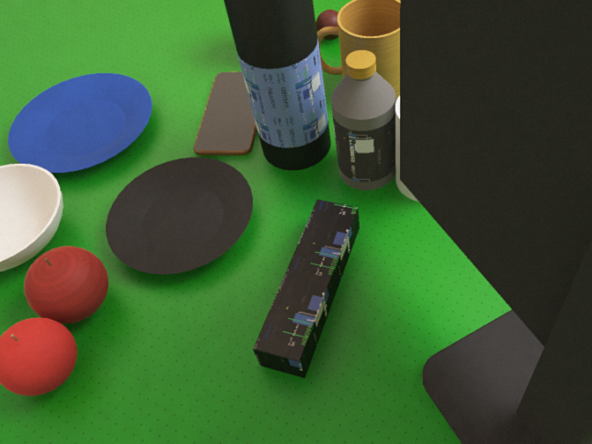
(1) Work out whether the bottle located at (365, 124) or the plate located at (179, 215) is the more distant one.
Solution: plate
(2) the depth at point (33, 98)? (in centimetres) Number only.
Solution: 89.4
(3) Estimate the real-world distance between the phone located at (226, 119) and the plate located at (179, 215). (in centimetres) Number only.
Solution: 16.1
